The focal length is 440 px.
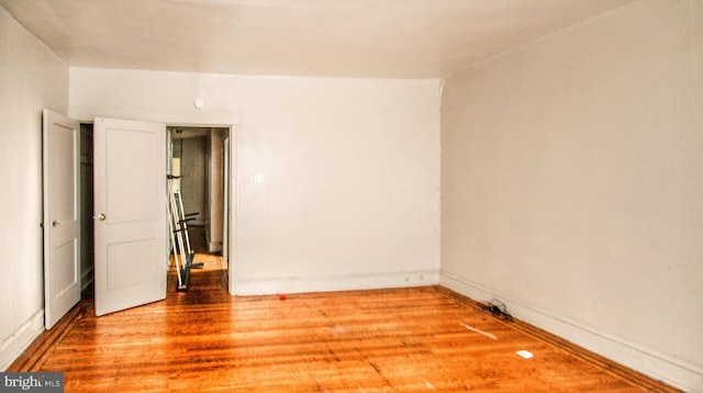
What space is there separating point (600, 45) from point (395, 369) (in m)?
2.81

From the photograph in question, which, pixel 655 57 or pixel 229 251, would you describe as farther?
pixel 229 251

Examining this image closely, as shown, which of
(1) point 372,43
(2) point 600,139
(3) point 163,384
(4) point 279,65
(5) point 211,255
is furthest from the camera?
(5) point 211,255

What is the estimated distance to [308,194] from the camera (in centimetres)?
532

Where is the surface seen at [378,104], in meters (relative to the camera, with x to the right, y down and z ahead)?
(0.33, -1.14, 5.49)

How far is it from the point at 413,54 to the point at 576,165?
73.7 inches

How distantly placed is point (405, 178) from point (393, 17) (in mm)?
2557

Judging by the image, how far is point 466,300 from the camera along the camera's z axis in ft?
16.1

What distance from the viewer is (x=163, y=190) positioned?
4.91m

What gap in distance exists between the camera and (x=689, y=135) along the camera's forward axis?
272 cm

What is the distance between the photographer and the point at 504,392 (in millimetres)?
2730

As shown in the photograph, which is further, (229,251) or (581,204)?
(229,251)

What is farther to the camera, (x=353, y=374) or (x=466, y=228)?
(x=466, y=228)

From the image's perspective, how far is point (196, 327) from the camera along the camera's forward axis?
399cm

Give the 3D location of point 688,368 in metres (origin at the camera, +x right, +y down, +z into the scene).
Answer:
(2.07, 1.06, 2.72)

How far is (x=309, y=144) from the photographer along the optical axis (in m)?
5.32

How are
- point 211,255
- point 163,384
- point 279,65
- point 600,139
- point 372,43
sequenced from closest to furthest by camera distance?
point 163,384
point 600,139
point 372,43
point 279,65
point 211,255

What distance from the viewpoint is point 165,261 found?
4.95 metres

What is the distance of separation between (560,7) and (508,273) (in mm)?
2439

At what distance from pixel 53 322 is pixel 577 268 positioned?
448 centimetres

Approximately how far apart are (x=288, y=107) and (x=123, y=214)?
215 centimetres

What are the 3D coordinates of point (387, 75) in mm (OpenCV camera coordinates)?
(426, -1447, 5273)

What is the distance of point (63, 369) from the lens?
3.04m
